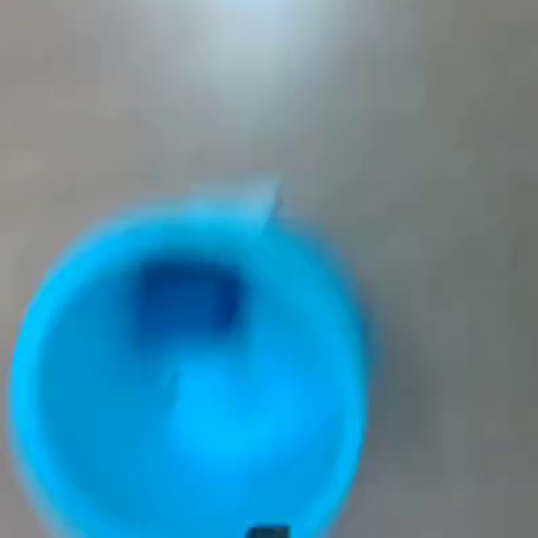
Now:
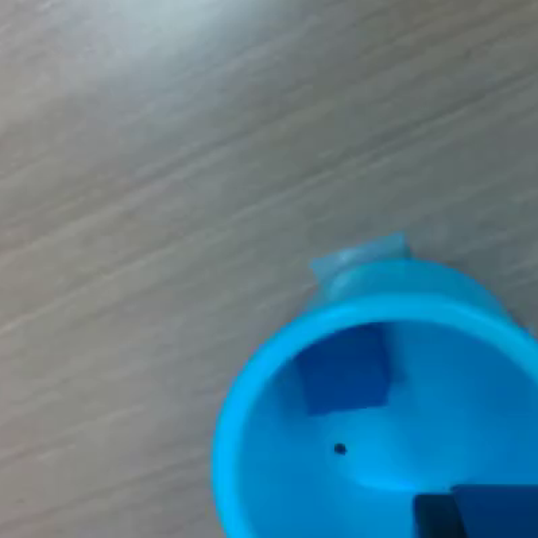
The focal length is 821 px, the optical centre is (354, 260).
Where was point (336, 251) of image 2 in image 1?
[213, 194]
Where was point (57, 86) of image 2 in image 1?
out of view
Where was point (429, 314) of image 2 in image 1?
[247, 248]
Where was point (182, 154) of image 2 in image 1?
[90, 70]
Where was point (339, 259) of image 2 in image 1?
[214, 202]
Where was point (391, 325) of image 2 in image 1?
[247, 273]
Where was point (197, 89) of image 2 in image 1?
[116, 14]
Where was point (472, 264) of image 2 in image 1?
[334, 235]
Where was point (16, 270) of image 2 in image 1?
out of view
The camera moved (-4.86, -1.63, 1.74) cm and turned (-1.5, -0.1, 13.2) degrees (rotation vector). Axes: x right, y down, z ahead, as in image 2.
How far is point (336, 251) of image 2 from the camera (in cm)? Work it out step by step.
Same point in image 1: (213, 194)
Lens distortion: small
With the camera's turn undone = (213, 194) rotated by (1.5, 0.1, -13.2) degrees = (200, 206)
Shift in x = 200 - 336 = -136 px
Pixels from centre = 200 - 354 = -154 px
Depth = (focal length · move right - pixels from centre · move ahead) / shift = (821 · (-4.86) - (-154) · 1.74) / (-136) = (-3990.06 - (-267.96)) / (-136) = -3722.1 / (-136) = 27.4 cm
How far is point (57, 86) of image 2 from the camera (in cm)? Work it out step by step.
Same point in image 1: out of view, so can't triangulate
Estimated depth ≈ 26.8 cm
